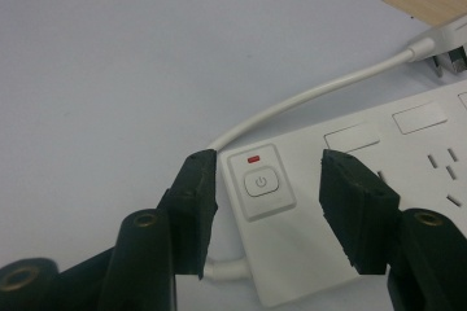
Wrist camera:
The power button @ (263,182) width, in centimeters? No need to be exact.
2 cm
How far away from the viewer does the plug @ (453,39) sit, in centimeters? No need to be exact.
17 cm
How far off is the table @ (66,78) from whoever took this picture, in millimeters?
216 mm
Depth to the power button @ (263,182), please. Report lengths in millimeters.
154 mm
